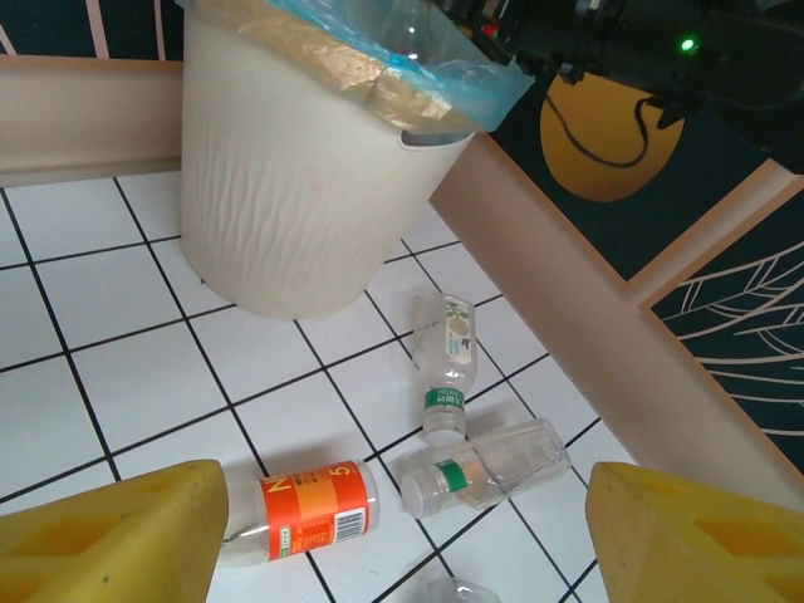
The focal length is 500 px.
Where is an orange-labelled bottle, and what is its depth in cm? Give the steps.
Location: (314, 506)
Opposite edges: (287, 474), (303, 552)
Span in pixels = sqrt((303 - 287)^2 + (552 - 474)^2) = 80 px
True span: about 5.6 cm
Depth = focal length * true span / span in pixels = 500 * 5.6 / 80 = 35.0 cm
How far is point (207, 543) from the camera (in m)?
0.087
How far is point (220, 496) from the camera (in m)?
0.092
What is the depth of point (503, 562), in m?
0.455
